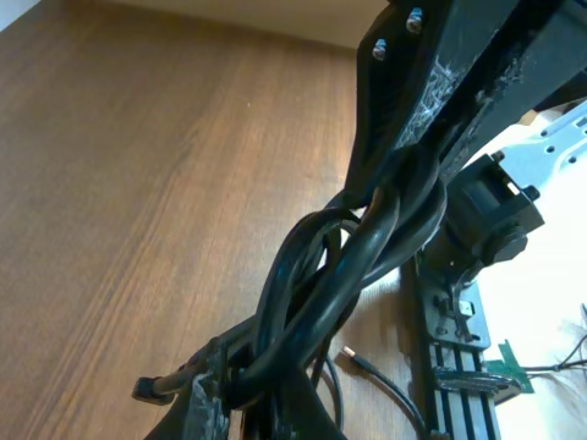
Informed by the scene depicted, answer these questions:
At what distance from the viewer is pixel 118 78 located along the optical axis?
654mm

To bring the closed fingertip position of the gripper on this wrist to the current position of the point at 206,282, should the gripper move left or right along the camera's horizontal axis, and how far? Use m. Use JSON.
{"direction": "left", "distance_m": 0.091}

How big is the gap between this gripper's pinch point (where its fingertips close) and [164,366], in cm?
32.7

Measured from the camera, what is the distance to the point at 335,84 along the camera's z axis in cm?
76.3

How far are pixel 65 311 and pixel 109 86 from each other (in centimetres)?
41.0

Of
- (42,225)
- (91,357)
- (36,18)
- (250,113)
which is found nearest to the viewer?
(91,357)

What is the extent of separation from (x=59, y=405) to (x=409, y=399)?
33.5 centimetres

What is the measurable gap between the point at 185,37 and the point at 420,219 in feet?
2.633

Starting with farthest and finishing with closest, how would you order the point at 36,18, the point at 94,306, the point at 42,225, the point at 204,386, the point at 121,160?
the point at 36,18, the point at 121,160, the point at 42,225, the point at 94,306, the point at 204,386

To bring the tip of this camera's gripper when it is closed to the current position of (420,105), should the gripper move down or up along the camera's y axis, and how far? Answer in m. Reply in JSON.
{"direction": "up", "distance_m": 0.068}

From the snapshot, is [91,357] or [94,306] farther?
[94,306]

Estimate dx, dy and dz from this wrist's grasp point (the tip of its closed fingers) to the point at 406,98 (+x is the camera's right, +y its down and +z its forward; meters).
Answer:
(0.044, -0.071, 0.029)

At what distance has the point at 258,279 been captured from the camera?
0.462 m

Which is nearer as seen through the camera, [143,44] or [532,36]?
[532,36]

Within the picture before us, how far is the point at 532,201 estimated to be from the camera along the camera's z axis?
0.371 m

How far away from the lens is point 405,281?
0.502 m

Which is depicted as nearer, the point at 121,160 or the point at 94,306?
the point at 94,306

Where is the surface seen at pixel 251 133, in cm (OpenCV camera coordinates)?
(-6.8, -13.6, 62.6)

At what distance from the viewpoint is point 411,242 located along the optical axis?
0.365 ft

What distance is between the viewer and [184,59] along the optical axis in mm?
728

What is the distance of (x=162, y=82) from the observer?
2.196 feet

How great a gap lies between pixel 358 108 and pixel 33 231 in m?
0.444

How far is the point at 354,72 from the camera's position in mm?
801

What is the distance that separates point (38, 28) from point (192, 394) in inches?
35.16

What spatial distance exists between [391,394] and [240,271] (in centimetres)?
20.6

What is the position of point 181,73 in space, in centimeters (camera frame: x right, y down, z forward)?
(-20.2, -26.3, 69.8)

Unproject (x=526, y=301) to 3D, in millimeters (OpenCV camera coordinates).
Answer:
(517, 182, 930)
